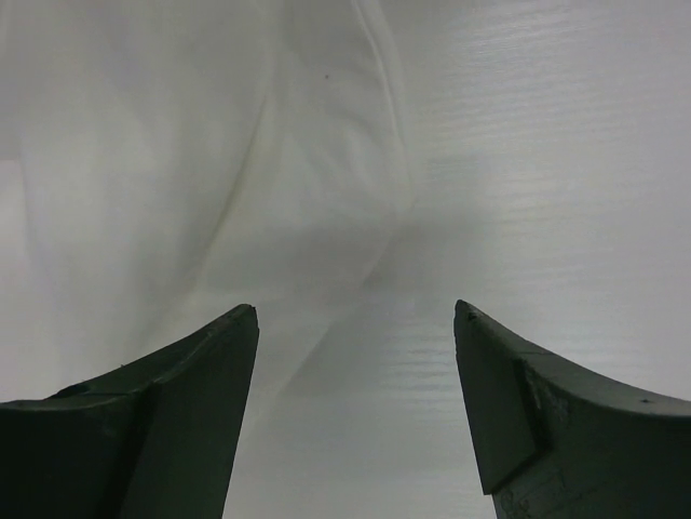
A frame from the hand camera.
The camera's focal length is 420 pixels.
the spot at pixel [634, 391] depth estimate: 74 mm
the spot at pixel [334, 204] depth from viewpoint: 165 mm
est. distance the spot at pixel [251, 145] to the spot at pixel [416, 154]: 63 mm
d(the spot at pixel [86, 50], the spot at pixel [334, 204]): 111 mm
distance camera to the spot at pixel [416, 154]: 157 mm
